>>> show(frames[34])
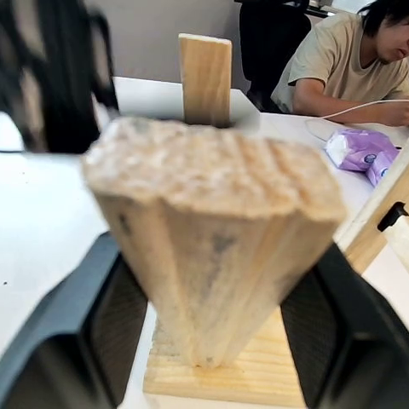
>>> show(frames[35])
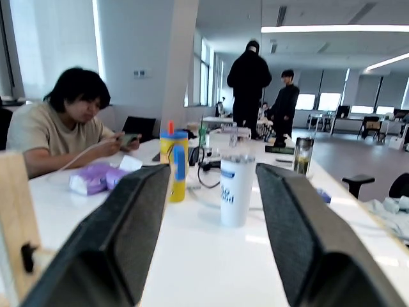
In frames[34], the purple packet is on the right.
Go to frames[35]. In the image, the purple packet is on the left.
